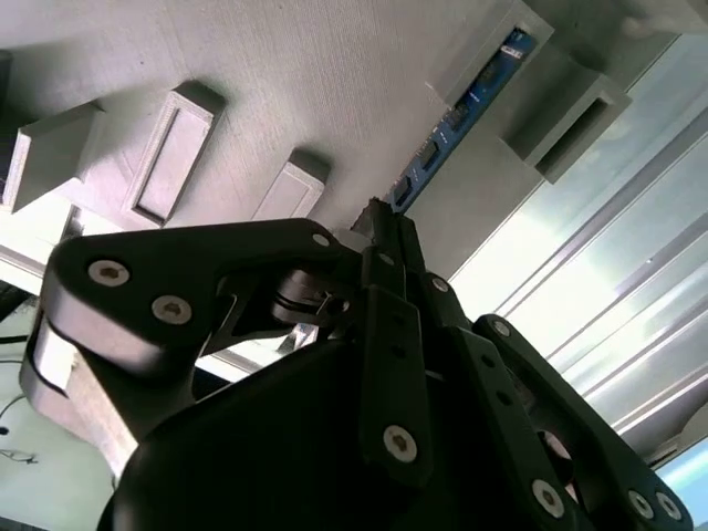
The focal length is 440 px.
How far does the spot at column 483, row 63 lie from the point of view of this shot?
134 millimeters
Which one is deeper in the image, the spot at column 209, row 289 or the spot at column 535, row 376?
The spot at column 535, row 376
Check which of the spot at column 41, row 134 and the spot at column 152, row 372 is farther from the camera.
The spot at column 41, row 134
what is distance of the spot at column 260, row 188 to the camera
181 millimeters
